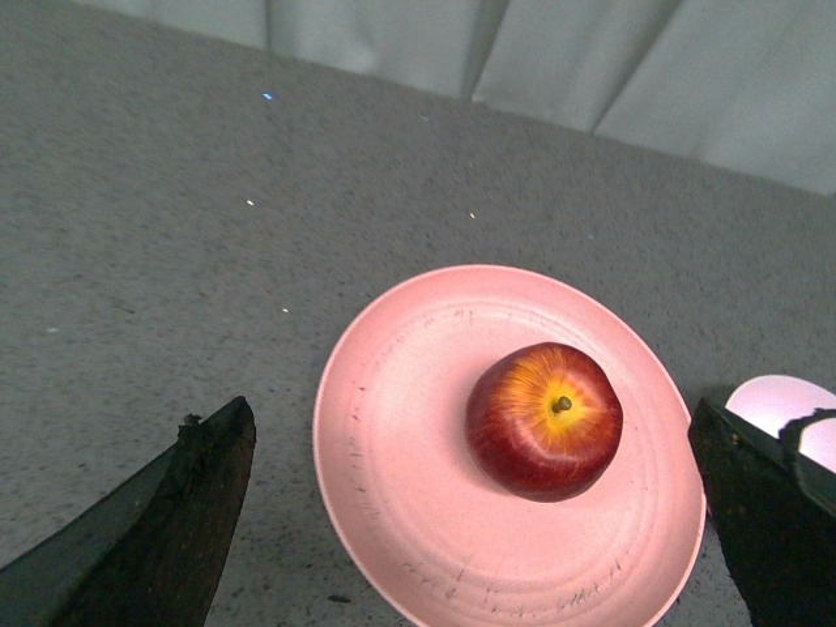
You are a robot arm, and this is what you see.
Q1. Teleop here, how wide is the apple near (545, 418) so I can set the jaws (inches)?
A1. Somewhere near 3.0 inches.

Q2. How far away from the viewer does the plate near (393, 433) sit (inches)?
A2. 11.9 inches from the camera.

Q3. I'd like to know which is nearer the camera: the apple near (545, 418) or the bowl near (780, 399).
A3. The apple is the nearer one.

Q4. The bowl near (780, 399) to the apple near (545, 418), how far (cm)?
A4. Around 19.5 centimeters.

